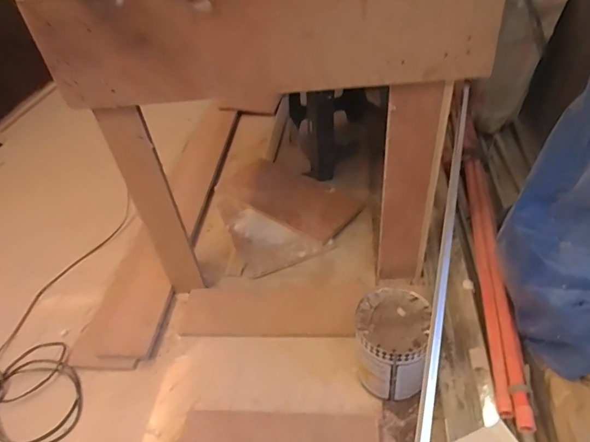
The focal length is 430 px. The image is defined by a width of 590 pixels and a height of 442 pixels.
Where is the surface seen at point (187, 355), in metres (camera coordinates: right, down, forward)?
(-0.283, 0.354, 1.119)

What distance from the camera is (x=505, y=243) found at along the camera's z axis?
889 mm

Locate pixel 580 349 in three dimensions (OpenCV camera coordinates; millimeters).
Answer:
(523, 235, 780)

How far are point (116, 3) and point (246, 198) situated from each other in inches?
38.54

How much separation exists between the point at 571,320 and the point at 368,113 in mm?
1198

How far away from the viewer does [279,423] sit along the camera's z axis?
37.85 inches

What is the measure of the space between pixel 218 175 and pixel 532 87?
1221 millimetres

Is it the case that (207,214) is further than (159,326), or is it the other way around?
(207,214)

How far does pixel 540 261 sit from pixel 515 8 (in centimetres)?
100.3

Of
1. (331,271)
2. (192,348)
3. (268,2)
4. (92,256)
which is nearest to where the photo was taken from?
(268,2)

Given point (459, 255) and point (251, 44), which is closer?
point (251, 44)

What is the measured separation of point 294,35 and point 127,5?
294 mm

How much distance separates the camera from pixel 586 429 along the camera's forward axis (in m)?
0.738

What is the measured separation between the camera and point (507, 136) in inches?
61.24

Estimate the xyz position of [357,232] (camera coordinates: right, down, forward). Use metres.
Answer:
(0.204, 0.036, 1.376)

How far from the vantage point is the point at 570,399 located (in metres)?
0.777

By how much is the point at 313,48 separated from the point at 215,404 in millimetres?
796

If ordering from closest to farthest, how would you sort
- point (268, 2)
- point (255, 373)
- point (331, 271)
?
point (268, 2) → point (255, 373) → point (331, 271)

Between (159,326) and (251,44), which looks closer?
(251,44)

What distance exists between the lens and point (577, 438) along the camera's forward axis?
725mm

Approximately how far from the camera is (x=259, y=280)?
1235 millimetres

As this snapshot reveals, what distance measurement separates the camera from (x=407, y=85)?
2.668 ft

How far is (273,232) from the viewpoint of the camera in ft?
4.502
